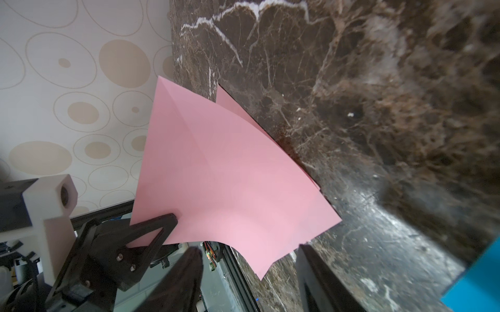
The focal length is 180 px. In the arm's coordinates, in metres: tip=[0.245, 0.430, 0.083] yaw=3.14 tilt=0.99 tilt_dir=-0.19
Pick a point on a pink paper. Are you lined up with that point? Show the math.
Pink paper: pixel (219, 176)
Going straight down, the gripper lands at: (325, 211)
Error right in the picture ≈ -0.104 m
Error up in the picture ≈ -0.003 m
Picture right, in the arm's axes = (cos(yaw), sin(yaw)) = (cos(3.14), sin(3.14)) = (-1.000, 0.002)
Picture up, in the arm's axes = (-sin(yaw), cos(yaw)) = (-0.002, -1.000)
Move = error right * picture right + error up * picture up = -0.104 * (-1.000, 0.002) + (-0.003) * (-0.002, -1.000) = (0.104, 0.003) m
Target = tip + move = (0.245, 0.430) + (0.104, 0.003) = (0.349, 0.433) m
Length of the move = sqrt(0.104^2 + 0.003^2) = 0.104 m
Lined up (within 0.02 m)? 0.104 >= 0.02, so no
